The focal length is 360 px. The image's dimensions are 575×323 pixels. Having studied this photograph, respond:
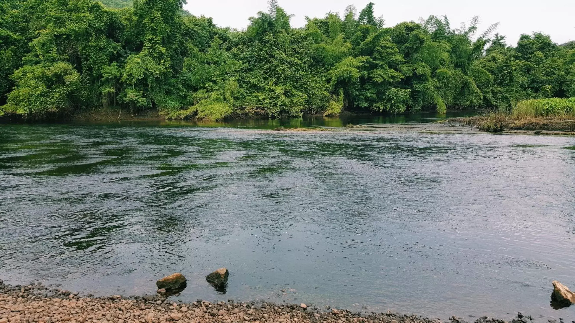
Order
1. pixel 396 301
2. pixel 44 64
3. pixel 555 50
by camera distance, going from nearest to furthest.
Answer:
1. pixel 396 301
2. pixel 44 64
3. pixel 555 50

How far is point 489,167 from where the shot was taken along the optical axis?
1552 cm

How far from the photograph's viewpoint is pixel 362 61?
5028 cm

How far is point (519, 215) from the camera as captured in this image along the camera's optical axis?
9602 mm

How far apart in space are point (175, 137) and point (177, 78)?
22337mm

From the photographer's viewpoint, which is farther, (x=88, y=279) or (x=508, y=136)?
(x=508, y=136)

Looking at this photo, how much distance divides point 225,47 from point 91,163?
3799cm

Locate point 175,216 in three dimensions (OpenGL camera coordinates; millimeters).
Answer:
(-2877, -1422, -9352)

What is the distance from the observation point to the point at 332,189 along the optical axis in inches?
485

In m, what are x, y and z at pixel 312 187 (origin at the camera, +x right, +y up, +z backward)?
(0.87, -0.89, -12.55)

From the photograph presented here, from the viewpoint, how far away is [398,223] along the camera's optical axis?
9.01 metres

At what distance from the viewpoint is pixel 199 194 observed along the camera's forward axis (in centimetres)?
1148

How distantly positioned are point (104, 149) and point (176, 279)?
16620 mm

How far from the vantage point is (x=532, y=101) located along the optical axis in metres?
30.9

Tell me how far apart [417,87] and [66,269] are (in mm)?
53453

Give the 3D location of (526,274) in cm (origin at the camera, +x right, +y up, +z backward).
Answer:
(426, -201, -649)

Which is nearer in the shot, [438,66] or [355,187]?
[355,187]

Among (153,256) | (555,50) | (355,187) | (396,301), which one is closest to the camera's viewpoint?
(396,301)

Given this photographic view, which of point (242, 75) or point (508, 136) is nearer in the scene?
point (508, 136)

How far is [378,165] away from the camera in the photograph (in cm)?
1638

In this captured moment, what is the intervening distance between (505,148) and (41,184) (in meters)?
22.5

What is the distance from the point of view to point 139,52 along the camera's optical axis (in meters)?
44.6

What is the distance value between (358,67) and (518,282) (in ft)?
158
